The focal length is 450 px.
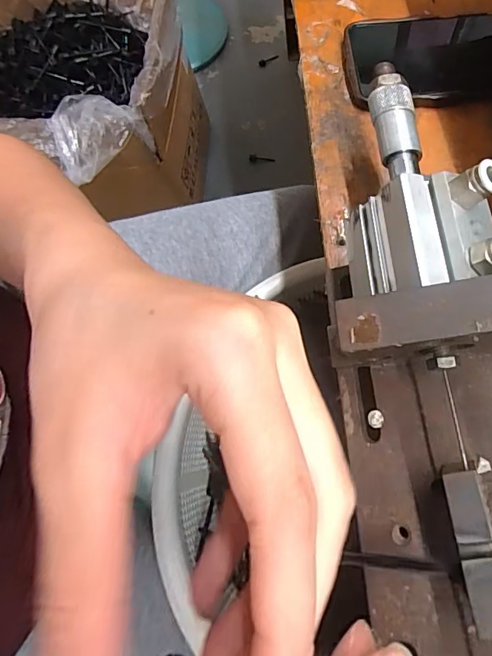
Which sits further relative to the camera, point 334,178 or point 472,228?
point 334,178

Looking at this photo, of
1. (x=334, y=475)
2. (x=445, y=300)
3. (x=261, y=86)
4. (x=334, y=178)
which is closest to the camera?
(x=334, y=475)

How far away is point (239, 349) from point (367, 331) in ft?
0.22

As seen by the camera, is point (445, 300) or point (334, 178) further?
point (334, 178)

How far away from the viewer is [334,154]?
28.3 cm

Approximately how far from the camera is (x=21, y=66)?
75.8 cm

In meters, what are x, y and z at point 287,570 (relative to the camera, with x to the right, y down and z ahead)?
(0.011, 0.047, 0.113)

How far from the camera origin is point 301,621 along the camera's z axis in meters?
0.11

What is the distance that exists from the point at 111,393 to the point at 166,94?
2.037 feet

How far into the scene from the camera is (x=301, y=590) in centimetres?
11.4

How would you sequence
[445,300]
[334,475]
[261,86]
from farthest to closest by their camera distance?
1. [261,86]
2. [445,300]
3. [334,475]

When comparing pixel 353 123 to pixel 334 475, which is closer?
pixel 334 475

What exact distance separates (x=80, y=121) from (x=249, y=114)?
2.050 feet

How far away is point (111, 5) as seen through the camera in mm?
755

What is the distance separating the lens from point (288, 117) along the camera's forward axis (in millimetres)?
1087

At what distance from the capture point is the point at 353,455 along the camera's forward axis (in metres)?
0.23

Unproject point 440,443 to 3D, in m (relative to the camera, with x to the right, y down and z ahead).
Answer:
(0.092, 0.049, 0.219)

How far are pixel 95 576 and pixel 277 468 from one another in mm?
43

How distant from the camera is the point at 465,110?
27.0 cm

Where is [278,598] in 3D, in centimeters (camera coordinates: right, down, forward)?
(0.9, 5.2, 11.3)

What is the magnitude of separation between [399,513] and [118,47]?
0.85 metres

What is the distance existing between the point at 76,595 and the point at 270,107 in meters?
1.18

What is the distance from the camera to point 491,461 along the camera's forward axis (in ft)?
0.68
